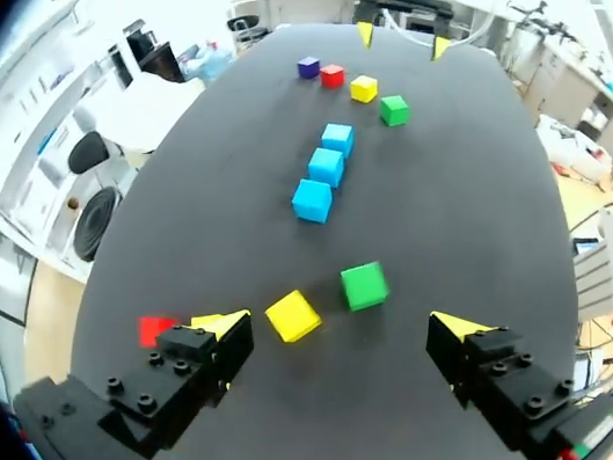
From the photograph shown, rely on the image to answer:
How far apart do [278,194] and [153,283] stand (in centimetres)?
18.9

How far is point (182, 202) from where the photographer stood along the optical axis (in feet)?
0.972

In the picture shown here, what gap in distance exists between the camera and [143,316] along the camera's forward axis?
0.755 feet

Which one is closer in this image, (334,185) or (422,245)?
(422,245)

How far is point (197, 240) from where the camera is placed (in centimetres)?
26.6

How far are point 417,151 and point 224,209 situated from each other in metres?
0.251

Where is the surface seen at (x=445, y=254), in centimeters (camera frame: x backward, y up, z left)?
(-21.4, -2.5, -13.7)

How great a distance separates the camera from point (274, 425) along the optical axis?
6.53 inches

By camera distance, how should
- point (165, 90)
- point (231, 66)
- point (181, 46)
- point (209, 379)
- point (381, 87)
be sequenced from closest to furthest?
point (209, 379), point (381, 87), point (231, 66), point (165, 90), point (181, 46)

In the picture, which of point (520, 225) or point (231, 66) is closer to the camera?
point (520, 225)

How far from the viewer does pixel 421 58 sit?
15.80 inches

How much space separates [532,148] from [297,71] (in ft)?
1.515

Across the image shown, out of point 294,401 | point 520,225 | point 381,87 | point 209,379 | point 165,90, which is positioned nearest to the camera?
point 209,379

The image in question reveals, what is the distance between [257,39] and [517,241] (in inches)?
95.96

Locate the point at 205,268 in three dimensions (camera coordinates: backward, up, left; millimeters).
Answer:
(-247, -41, 110)

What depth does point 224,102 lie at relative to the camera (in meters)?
0.397

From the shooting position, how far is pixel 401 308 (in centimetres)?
19.9

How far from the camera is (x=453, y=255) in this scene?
0.212m

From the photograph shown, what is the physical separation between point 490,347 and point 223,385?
95mm

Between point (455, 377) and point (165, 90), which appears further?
point (165, 90)

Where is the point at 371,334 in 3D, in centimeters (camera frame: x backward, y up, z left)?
(-19.4, -9.2, -5.4)

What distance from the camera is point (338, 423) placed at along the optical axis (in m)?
0.160

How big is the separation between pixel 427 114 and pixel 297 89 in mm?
223
